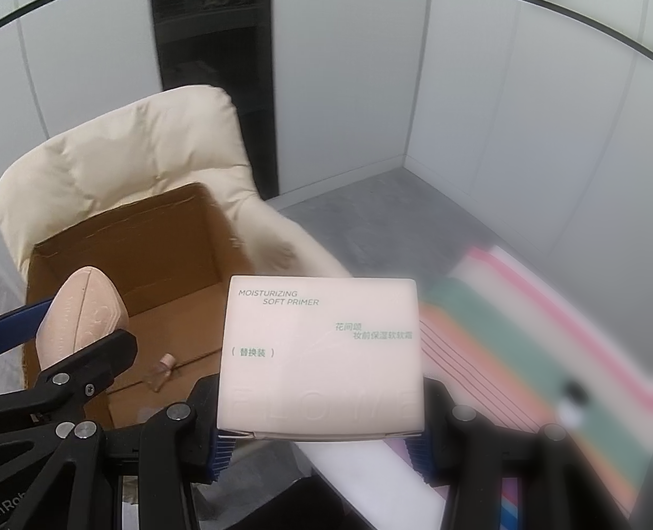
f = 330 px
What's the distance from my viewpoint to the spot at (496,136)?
Looks like 1.144 m.
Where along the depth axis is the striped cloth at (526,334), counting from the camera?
The depth is 0.478 m.
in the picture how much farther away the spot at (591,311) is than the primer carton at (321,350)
My estimate is 0.949 m.
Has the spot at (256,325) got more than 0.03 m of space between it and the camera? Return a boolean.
True
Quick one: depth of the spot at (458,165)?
Around 1.387 m.
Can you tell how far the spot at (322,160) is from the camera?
The spot at (322,160) sits about 1.349 m away.
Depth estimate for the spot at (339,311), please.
It's 0.084 m away.
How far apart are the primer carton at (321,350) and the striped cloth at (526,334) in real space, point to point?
Best guess: 0.540 m.
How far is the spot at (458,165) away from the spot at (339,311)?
Looks like 1.519 m.
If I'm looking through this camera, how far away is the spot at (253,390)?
About 0.071 m from the camera.
